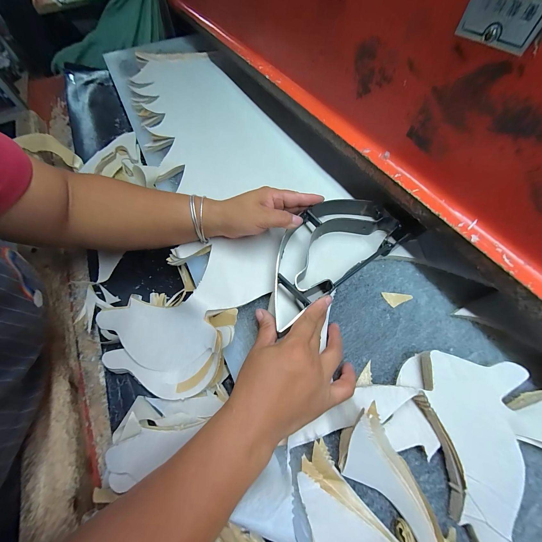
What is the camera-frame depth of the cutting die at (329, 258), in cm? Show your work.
Edge pixels: (269, 309), (391, 215)
Real size across the view ≈ 21.7 cm
Apparent size = √((391 − 269)² + (309 − 215)²) = 154 px
Focal length ≈ 230 px
Distance = focal length × real size ÷ apparent size = 230 × 21.7 ÷ 154 = 32.4 cm
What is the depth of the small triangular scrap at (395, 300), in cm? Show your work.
Edge pixels: (381, 295), (413, 297)
Real size across the view ≈ 4.3 cm
Apparent size = √((413 − 381)² + (297 − 295)²) = 32 px
Distance = focal length × real size ÷ apparent size = 230 × 4.3 ÷ 32 = 30.9 cm
